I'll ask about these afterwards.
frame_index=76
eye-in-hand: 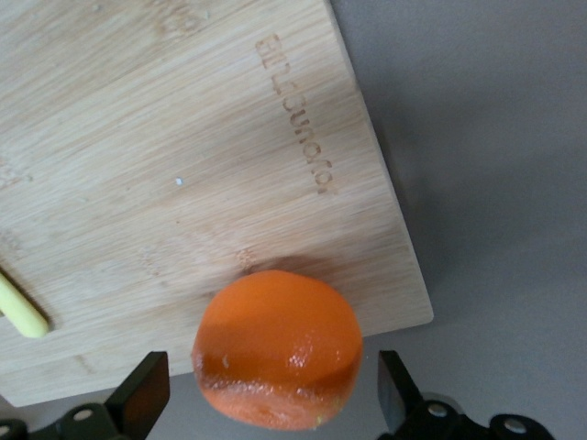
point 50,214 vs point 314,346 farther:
point 50,214
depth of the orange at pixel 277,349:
13.6 centimetres
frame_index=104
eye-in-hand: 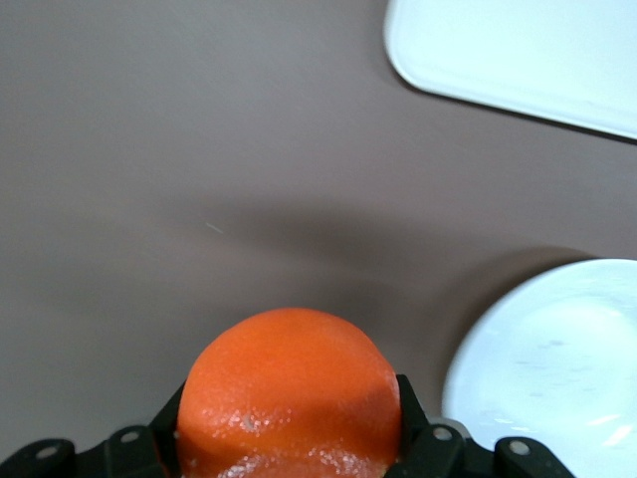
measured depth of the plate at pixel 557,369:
33.3 centimetres
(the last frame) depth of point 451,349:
33.8 centimetres
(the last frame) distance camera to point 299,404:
11.0 centimetres
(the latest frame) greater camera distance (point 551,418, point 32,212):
point 551,418
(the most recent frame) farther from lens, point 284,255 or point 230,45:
point 284,255
